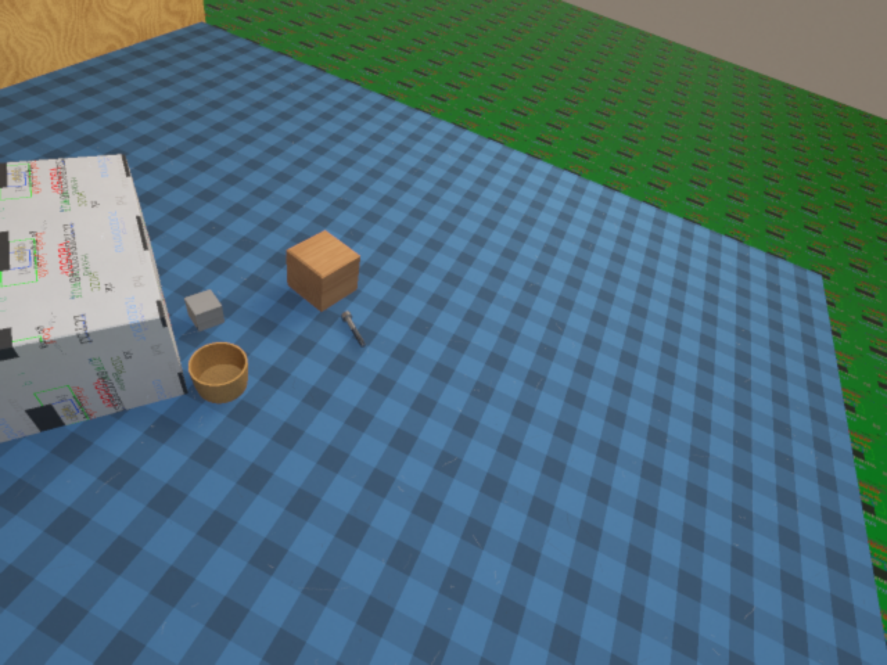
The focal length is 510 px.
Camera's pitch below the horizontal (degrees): 48
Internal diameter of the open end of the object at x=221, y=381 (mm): 37
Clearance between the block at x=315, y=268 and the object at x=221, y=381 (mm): 84
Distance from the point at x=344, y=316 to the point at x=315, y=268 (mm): 49
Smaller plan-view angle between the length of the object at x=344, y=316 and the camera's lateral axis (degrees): 59
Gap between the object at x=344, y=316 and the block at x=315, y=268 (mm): 16
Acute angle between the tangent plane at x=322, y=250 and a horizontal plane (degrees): 0
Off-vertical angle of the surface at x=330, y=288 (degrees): 0
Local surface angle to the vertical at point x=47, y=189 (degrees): 90
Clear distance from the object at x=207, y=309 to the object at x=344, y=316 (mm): 94
